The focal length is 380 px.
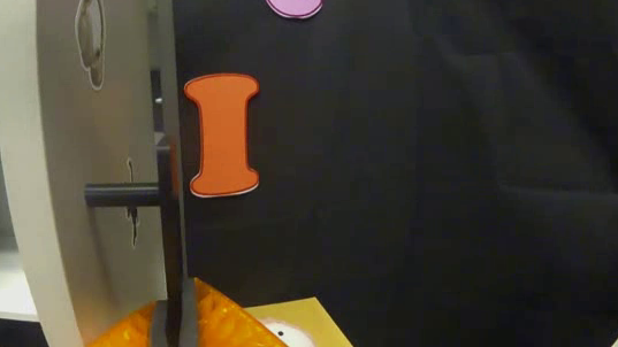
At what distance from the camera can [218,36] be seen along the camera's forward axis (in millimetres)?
237

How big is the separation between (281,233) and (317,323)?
0.09m

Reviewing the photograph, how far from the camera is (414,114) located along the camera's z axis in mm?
312

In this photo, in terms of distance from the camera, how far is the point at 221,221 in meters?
0.27

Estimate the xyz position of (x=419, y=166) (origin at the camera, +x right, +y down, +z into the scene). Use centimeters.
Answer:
(9.9, -0.5, 31.7)

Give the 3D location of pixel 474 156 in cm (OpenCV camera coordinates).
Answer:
(13.8, -1.1, 27.9)

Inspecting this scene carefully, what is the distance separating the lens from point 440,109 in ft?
0.97

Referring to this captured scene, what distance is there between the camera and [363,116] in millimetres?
294

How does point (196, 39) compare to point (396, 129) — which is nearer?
point (196, 39)

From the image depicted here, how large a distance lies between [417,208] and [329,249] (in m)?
0.09

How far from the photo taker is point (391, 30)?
0.955 feet

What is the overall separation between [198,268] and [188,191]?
7.2cm

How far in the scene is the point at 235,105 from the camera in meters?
0.25

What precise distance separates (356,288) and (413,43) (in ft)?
0.82

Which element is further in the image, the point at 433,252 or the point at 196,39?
the point at 433,252

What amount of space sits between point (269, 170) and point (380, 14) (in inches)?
6.91

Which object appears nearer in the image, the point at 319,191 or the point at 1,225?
the point at 1,225

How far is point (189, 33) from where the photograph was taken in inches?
8.99

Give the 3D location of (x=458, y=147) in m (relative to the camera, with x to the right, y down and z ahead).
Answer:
(0.127, -0.020, 0.289)

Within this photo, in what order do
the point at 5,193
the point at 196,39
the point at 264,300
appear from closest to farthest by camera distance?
the point at 5,193, the point at 196,39, the point at 264,300

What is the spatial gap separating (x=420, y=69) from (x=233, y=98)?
168 mm

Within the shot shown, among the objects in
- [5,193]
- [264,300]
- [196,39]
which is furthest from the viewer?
[264,300]

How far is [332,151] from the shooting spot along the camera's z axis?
290mm
